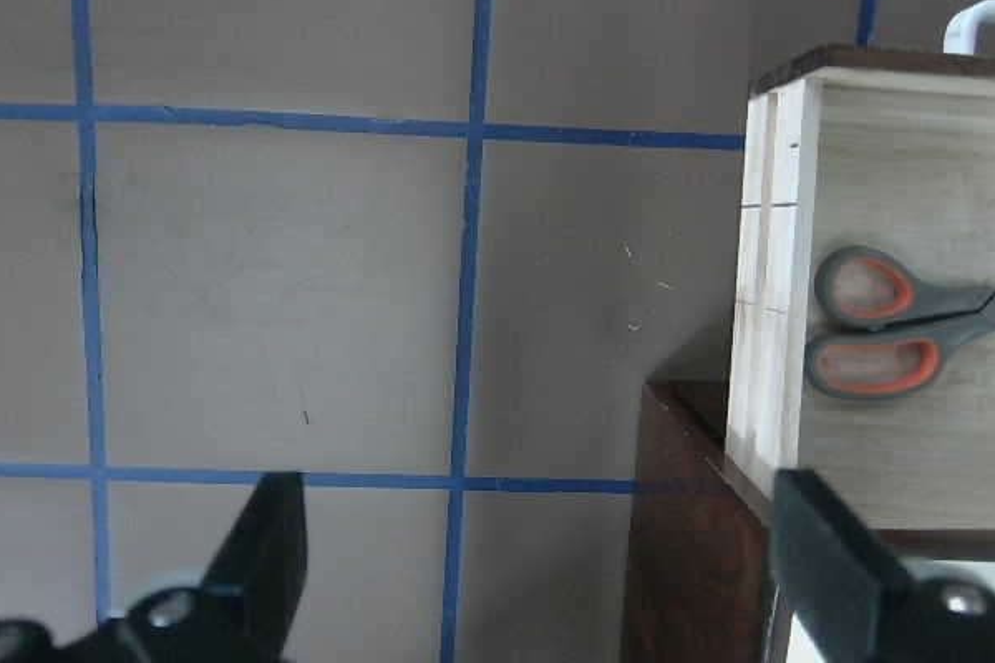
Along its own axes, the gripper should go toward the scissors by 8.3in to the right and 0.2in up.
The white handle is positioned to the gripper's right.
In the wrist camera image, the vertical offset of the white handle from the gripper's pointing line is 6.4in up.
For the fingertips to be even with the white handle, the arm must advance 12.0in.
